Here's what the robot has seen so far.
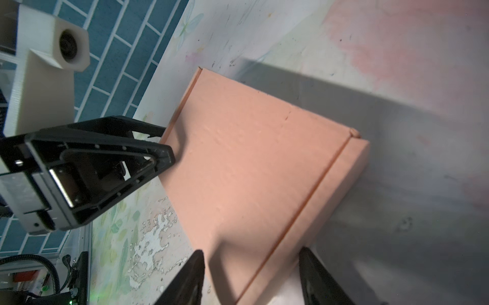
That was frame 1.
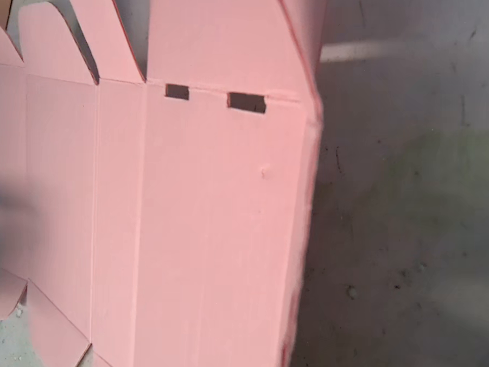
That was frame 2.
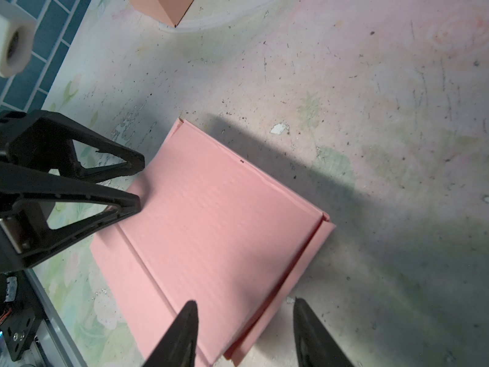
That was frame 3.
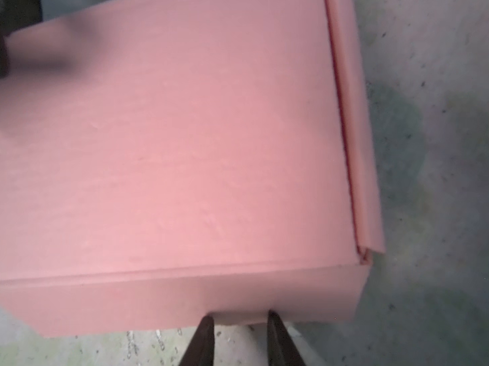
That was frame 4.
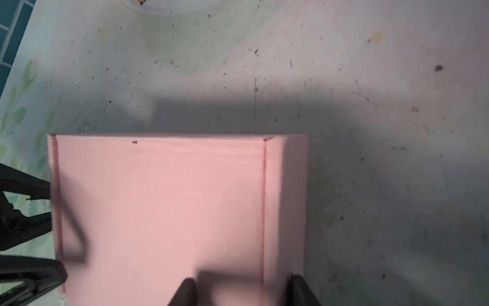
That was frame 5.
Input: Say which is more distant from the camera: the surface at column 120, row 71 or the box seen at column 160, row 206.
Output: The surface at column 120, row 71.
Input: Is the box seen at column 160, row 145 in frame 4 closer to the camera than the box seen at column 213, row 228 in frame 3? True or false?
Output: True.
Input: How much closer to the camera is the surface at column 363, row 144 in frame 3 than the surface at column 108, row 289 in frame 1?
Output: 11.6 cm.
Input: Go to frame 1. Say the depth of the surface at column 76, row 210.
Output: 12.0 cm.
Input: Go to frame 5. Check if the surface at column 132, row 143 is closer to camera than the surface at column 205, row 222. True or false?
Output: False.
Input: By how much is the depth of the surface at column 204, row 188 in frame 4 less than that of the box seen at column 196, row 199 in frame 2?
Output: 7.3 cm.
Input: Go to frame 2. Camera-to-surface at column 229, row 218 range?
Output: 13.6 cm.
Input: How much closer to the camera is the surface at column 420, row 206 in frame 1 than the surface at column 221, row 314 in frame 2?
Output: 5.6 cm.
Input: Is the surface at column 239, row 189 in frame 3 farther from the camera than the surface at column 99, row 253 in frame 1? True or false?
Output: False.
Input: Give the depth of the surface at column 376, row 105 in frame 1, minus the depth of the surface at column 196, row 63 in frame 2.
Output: -4.1 cm.
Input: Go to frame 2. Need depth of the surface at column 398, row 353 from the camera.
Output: 11.5 cm.
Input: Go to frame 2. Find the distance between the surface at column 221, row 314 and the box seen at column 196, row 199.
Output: 4.2 cm.
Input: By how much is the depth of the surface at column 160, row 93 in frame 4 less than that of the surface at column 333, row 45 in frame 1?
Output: 5.0 cm.
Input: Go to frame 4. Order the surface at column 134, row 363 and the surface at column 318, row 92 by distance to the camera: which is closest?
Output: The surface at column 318, row 92.
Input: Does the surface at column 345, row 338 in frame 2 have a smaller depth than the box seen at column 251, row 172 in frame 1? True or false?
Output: False.
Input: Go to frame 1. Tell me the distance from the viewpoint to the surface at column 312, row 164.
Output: 7.8 cm.
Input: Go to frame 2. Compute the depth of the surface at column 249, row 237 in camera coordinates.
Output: 12.9 cm.
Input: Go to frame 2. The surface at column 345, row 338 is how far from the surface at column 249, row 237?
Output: 4.8 cm.
